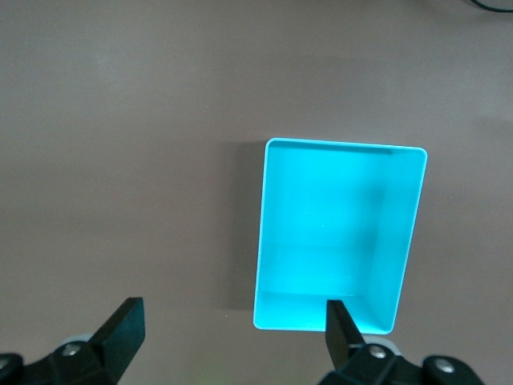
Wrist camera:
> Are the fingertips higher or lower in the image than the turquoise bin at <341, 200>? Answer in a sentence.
In the image, the fingertips appear lower than the turquoise bin at <341, 200>.
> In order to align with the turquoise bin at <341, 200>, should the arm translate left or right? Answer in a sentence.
In the photo, the turquoise bin at <341, 200> is found to the right of the gripper.
